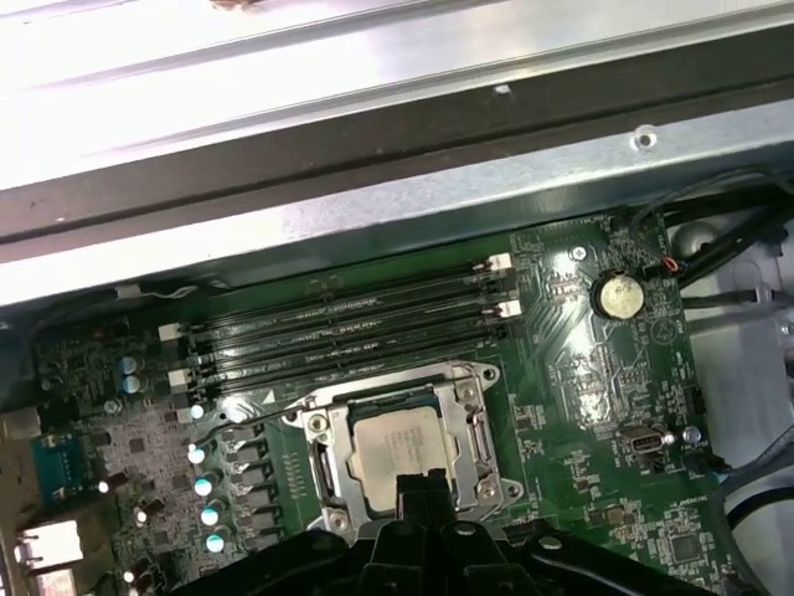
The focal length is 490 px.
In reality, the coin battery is 0.9 inches wide.
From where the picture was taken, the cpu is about 8.7 inches away.
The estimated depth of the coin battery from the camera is 8.8 inches.
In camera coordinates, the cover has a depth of 8.8 inches.
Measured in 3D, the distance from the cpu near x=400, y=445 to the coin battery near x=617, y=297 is 4.7 inches.
